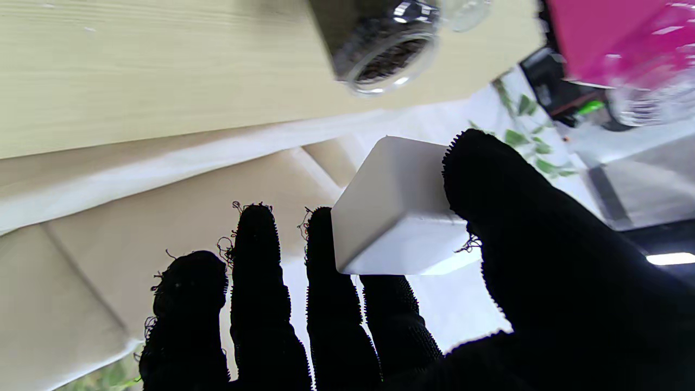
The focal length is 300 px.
the point at column 424, row 19 camera distance (mm) ... 256
lens-to-point at column 37, row 142 distance (mm) ... 399
the point at column 650, row 171-the point at column 115, row 287 closer to camera ... point at column 115, row 287
the point at column 314, row 36 depth estimate (mm) ... 414
